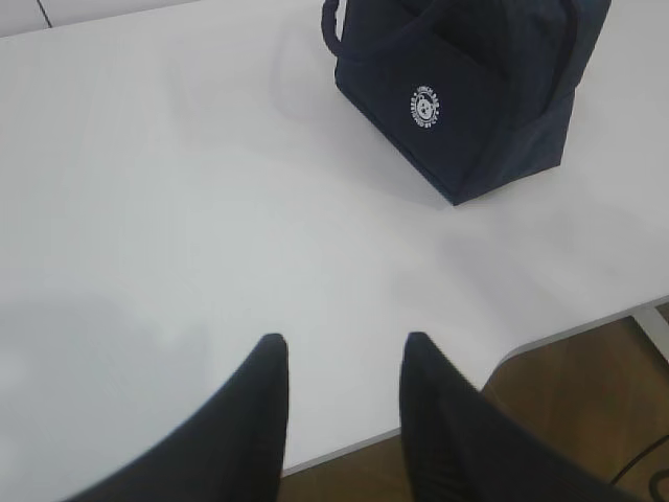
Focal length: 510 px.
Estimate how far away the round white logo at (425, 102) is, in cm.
43.7
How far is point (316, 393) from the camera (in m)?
0.360
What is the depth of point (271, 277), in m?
0.419
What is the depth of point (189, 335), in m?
0.389
